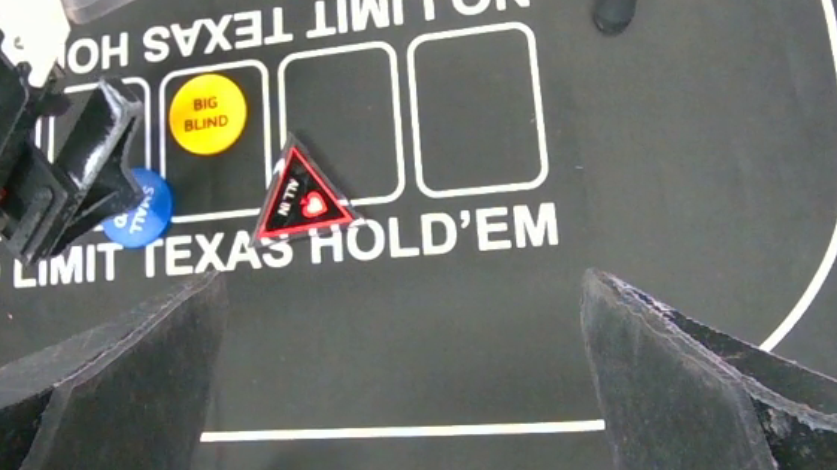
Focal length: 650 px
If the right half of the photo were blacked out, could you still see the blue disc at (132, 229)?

Yes.

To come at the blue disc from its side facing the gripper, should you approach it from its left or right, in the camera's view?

Right.

